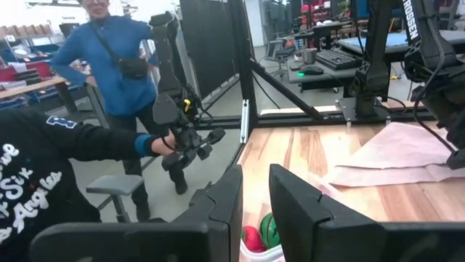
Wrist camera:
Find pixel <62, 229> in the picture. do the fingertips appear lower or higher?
Higher
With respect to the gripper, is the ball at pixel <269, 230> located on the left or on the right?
Right
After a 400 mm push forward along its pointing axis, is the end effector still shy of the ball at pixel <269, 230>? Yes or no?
No
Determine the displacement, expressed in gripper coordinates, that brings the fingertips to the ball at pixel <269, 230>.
Right by 44 mm, down by 208 mm, forward by 187 mm
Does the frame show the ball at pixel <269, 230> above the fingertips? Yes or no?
No
